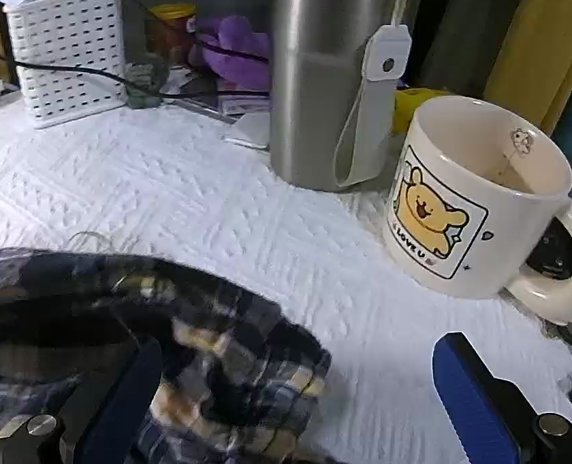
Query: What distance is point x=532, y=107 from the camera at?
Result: 0.455 m
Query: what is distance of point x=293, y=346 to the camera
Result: 0.134 m
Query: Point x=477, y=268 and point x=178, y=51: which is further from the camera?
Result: point x=178, y=51
